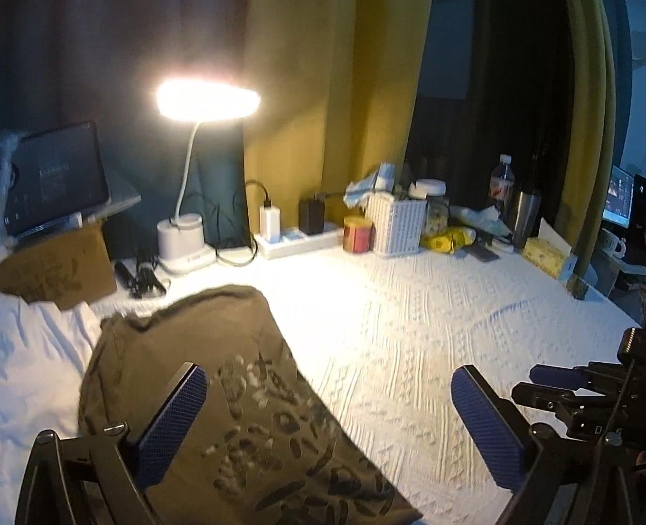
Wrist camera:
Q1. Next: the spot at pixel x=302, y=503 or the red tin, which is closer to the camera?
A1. the spot at pixel x=302, y=503

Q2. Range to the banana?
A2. no banana in this image

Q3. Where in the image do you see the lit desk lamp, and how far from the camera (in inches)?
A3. x=207, y=101, 12.4 inches

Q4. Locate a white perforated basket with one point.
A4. x=397, y=229

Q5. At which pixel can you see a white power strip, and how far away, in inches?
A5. x=299, y=242, 21.0 inches

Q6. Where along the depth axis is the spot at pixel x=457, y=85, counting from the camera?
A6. 34.3 inches

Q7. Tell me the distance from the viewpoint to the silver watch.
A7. no silver watch in view

